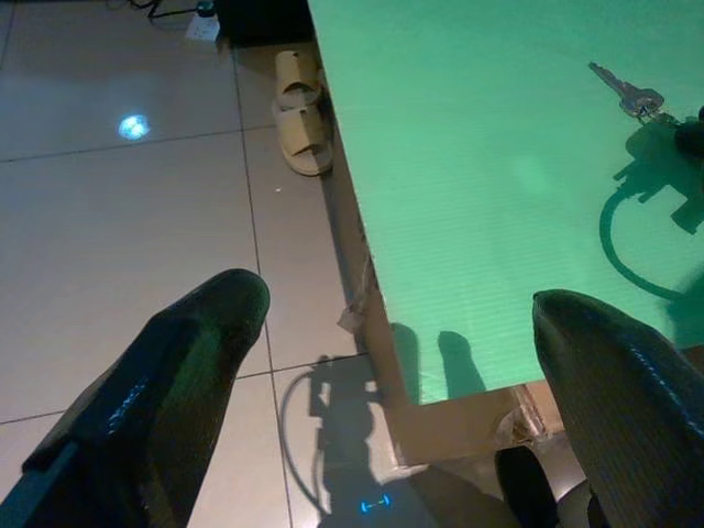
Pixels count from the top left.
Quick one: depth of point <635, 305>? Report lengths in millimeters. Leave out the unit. 214
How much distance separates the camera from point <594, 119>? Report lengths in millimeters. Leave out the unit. 276
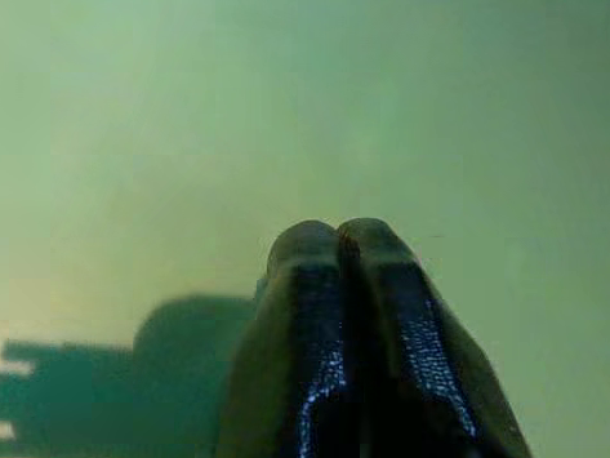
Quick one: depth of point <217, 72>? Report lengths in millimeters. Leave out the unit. 148
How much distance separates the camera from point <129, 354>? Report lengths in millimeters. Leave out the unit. 109
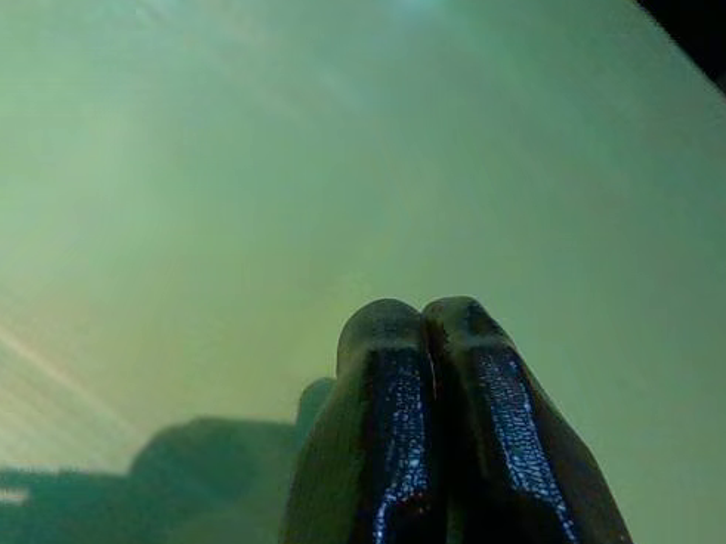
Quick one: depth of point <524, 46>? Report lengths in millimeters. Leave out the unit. 326
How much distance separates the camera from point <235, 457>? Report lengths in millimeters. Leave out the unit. 134
